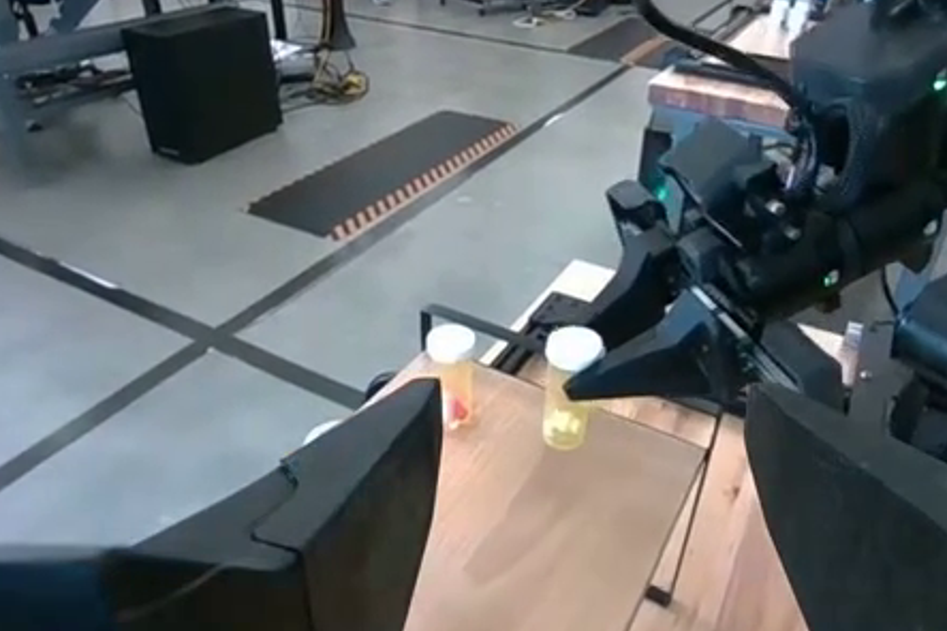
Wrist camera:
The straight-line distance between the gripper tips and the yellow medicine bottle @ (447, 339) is 11 in.
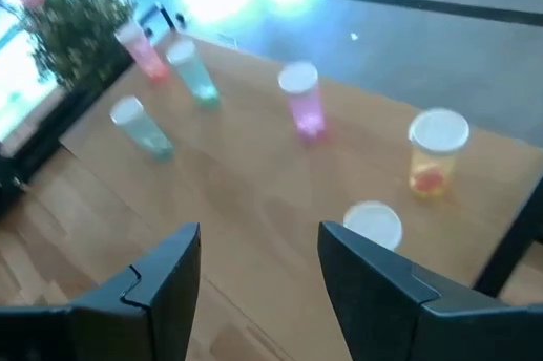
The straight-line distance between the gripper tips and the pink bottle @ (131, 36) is 12 in.
